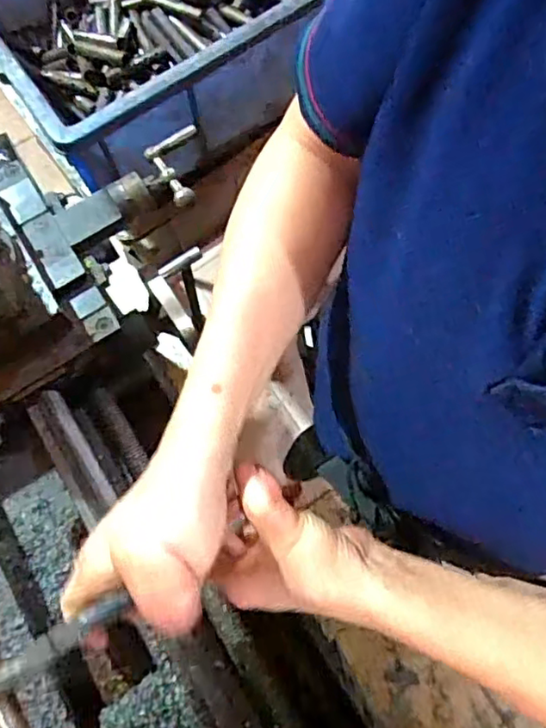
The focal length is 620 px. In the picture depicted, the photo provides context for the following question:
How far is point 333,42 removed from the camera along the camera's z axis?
1.013ft

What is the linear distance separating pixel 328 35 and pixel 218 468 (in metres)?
0.24

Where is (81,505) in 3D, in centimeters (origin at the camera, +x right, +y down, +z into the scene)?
(-14.6, 10.5, 48.9)

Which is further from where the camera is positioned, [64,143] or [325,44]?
[64,143]

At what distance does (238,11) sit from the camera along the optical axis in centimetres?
73.2

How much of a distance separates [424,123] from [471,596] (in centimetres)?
26.3

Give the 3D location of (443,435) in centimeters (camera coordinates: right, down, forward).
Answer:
(9.1, 3.7, 33.6)

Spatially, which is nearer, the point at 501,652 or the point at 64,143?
the point at 501,652

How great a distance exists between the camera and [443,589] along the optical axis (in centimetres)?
37.0

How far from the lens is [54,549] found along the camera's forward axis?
51.9cm

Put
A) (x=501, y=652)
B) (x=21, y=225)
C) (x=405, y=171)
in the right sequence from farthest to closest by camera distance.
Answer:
(x=21, y=225) > (x=501, y=652) > (x=405, y=171)

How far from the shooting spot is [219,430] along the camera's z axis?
34.1 cm

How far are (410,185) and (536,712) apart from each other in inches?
11.29

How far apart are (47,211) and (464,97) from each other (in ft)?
1.33

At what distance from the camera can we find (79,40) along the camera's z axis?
0.70 meters

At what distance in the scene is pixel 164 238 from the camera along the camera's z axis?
81.7cm

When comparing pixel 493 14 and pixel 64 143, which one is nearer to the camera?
pixel 493 14

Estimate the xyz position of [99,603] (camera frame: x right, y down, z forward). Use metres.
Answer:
(-0.094, 0.127, 0.354)

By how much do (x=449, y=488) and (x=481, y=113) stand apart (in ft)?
0.73

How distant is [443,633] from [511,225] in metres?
0.24

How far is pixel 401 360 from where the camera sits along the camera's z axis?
33.4cm

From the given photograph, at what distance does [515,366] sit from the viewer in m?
0.24

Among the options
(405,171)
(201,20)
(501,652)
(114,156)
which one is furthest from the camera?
(201,20)
